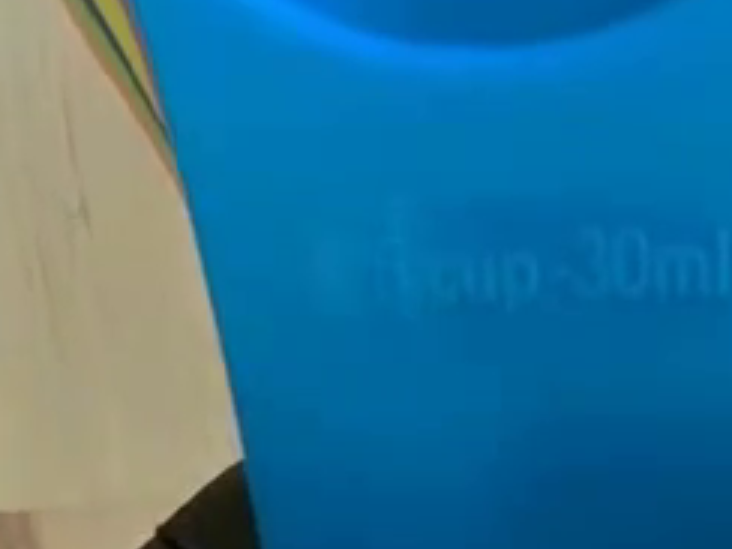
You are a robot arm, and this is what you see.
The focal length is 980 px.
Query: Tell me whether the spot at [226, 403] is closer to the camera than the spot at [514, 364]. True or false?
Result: false
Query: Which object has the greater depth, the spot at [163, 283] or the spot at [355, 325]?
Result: the spot at [163, 283]
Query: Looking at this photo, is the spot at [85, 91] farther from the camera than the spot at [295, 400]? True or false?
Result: true
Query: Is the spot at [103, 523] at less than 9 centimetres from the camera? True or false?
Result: false
